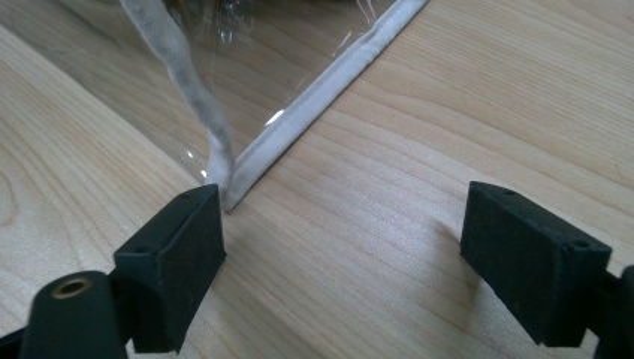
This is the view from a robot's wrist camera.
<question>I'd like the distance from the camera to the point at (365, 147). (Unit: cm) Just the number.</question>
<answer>14.2</answer>
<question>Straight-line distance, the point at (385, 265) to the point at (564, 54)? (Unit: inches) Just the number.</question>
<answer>6.1</answer>
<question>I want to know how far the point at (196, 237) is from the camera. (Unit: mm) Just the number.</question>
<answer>76</answer>
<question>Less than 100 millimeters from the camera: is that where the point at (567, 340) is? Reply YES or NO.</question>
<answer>YES</answer>
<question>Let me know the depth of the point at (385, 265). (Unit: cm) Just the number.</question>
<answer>11.7</answer>
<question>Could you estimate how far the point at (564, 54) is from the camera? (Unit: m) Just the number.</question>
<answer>0.172</answer>
